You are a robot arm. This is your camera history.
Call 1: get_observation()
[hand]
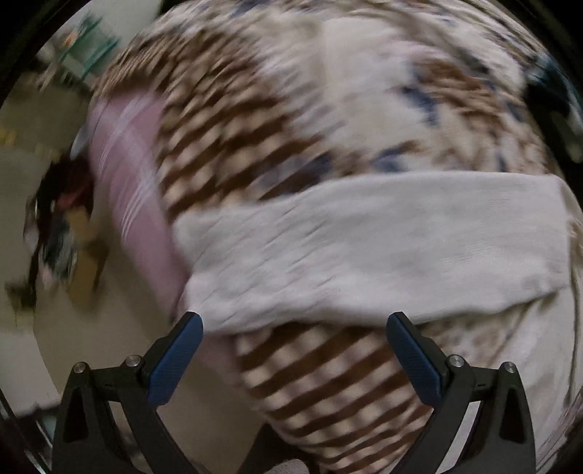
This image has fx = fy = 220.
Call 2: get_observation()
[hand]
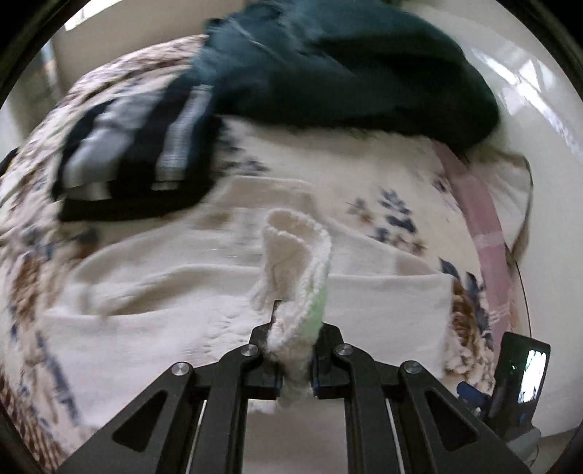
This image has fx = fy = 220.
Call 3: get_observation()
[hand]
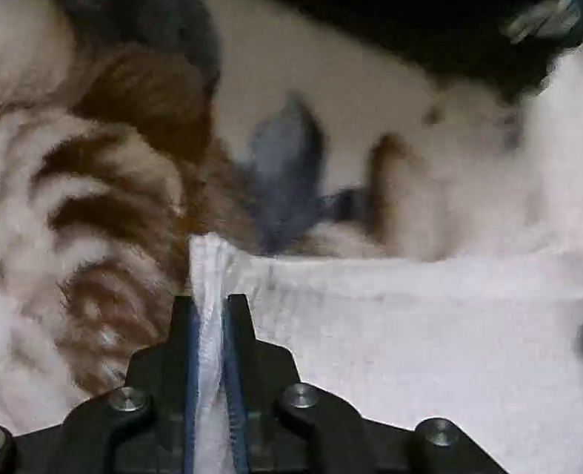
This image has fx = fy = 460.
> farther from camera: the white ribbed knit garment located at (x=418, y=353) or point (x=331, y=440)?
The white ribbed knit garment located at (x=418, y=353)
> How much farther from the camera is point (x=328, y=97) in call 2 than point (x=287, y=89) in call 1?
154 mm
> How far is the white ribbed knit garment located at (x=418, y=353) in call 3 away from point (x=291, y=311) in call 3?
About 58 mm
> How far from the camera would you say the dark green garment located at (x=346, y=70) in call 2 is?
About 306 mm
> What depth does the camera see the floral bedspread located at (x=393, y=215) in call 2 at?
About 338 mm
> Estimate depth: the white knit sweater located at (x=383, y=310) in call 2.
About 258 mm
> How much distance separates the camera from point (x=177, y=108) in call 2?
About 282 mm
